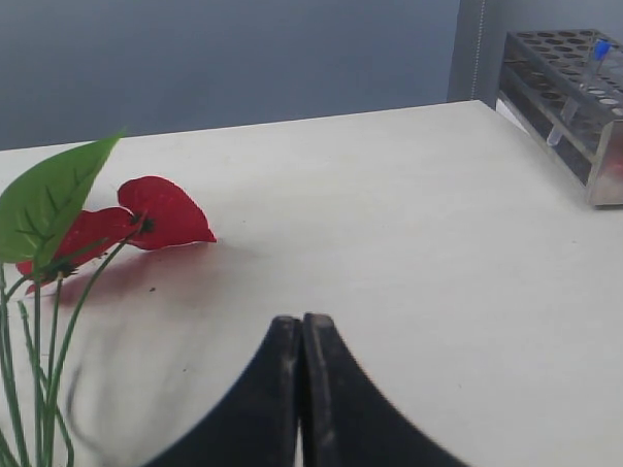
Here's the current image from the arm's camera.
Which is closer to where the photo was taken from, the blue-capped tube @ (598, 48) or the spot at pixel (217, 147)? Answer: blue-capped tube @ (598, 48)
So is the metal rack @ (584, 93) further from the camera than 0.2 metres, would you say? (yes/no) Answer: Yes
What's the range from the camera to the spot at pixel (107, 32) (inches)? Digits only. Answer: 34.0
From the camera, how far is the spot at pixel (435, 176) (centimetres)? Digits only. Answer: 55.5
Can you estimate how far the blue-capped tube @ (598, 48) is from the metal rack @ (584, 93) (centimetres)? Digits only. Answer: 6.3
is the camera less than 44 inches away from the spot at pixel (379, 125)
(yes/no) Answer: Yes
